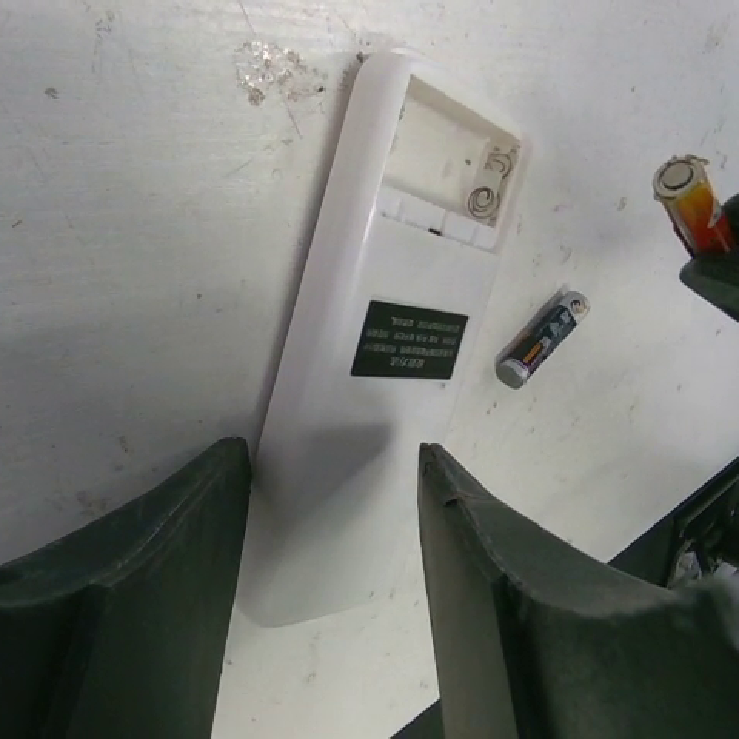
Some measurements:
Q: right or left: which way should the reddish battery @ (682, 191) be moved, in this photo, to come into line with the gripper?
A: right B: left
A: B
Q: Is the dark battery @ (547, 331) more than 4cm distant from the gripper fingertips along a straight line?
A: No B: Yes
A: B
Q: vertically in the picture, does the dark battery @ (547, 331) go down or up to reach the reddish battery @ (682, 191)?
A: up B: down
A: A
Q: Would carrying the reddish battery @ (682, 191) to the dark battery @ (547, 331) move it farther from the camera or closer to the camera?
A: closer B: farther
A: B
